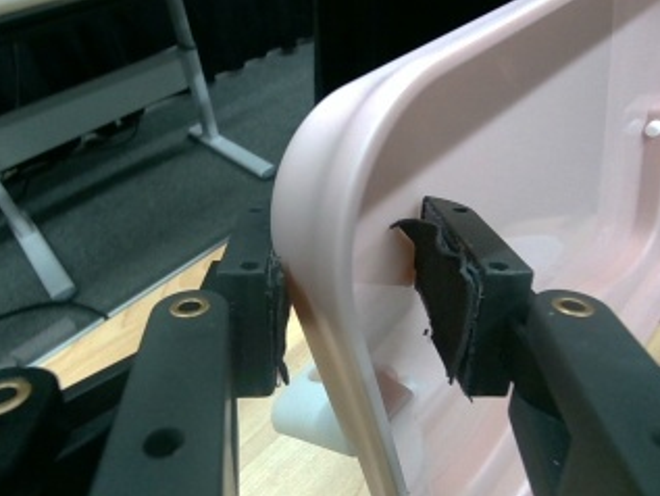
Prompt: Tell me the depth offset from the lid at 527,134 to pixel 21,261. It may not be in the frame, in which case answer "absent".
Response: About 1.25 m.

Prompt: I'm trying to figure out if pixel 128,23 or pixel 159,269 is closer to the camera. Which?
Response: Pixel 159,269.

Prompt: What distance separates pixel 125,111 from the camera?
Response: About 1.56 m.

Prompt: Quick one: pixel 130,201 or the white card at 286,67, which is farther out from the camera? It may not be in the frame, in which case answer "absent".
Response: absent

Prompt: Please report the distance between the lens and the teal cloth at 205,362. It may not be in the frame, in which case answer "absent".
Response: absent

